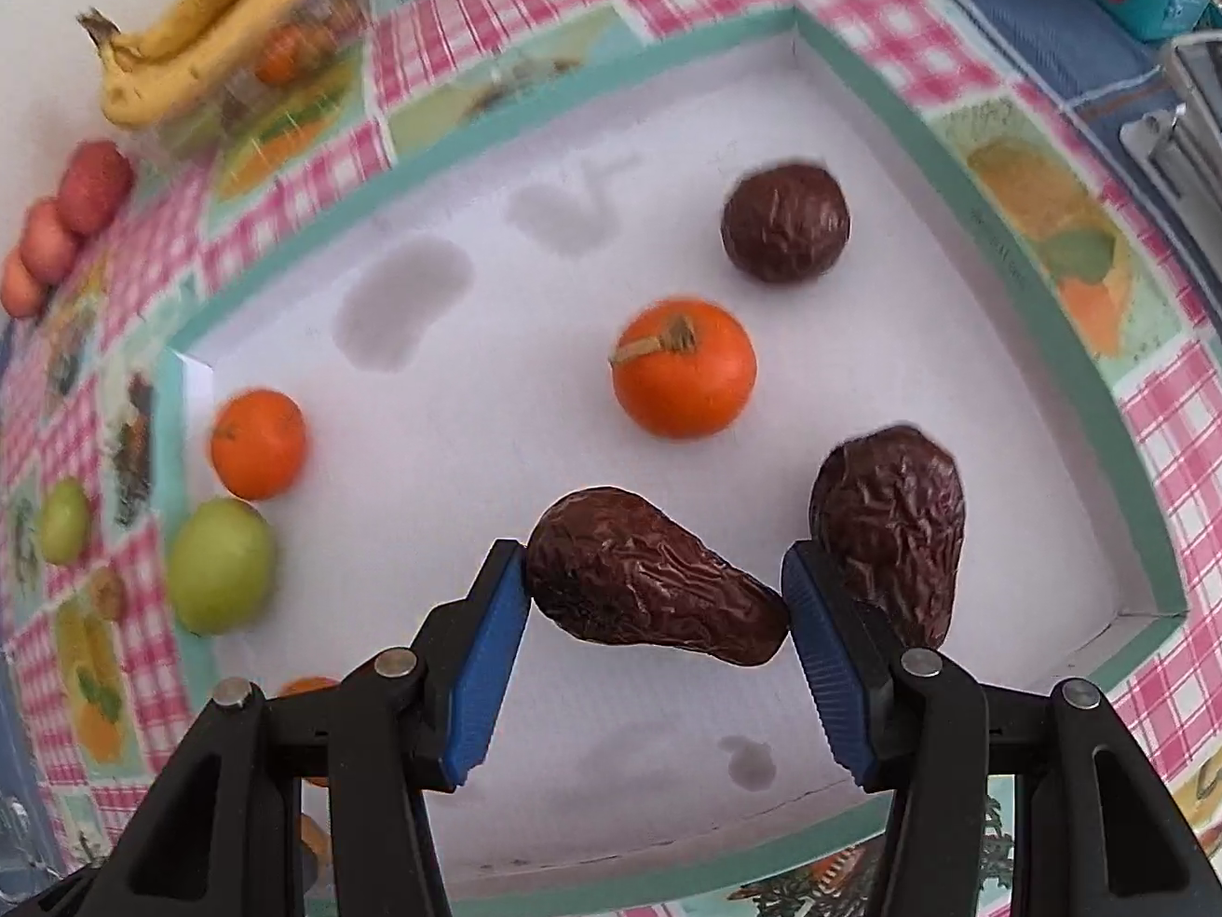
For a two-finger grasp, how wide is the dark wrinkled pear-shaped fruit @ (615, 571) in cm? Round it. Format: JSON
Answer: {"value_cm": 3}
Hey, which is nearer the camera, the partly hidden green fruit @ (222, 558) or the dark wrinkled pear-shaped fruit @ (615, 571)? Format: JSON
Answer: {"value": "dark wrinkled pear-shaped fruit"}
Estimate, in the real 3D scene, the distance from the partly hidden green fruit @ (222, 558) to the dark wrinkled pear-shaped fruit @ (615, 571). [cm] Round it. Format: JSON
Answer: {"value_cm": 14}
